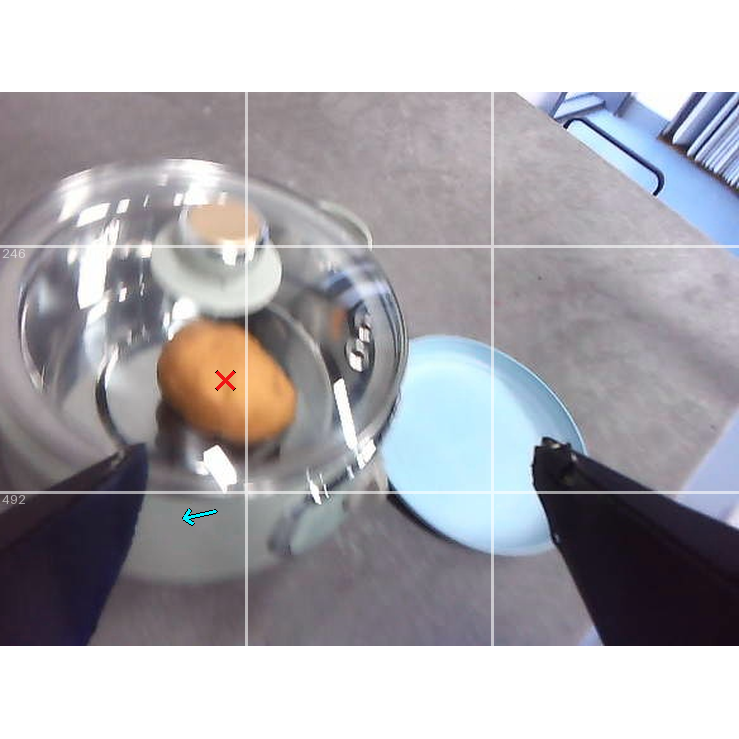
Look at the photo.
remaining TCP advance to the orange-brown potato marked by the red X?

20.5 cm

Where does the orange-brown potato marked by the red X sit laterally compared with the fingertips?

7.2 cm left

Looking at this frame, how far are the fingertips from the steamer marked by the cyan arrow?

3.8 cm

